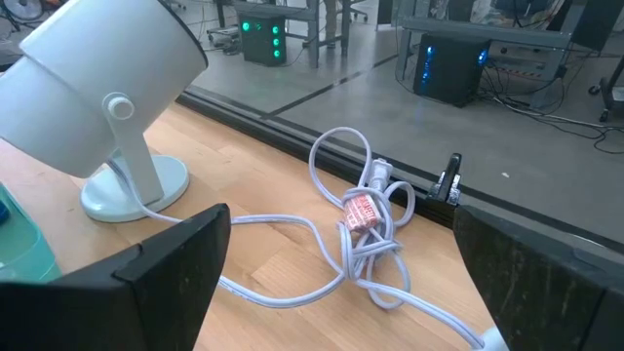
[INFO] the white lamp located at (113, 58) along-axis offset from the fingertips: 15.9 cm
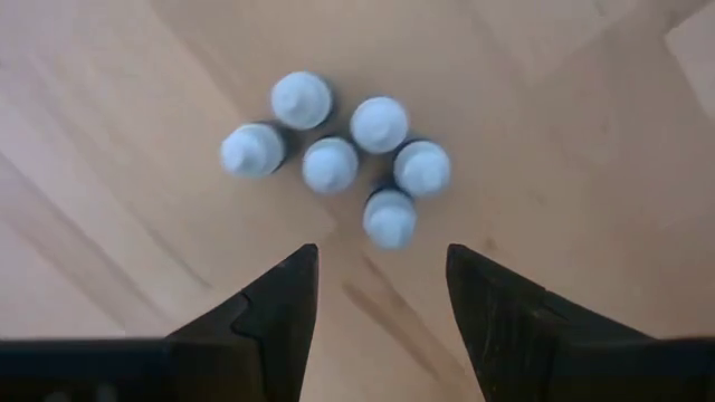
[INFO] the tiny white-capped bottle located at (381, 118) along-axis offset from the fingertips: 1.1 cm
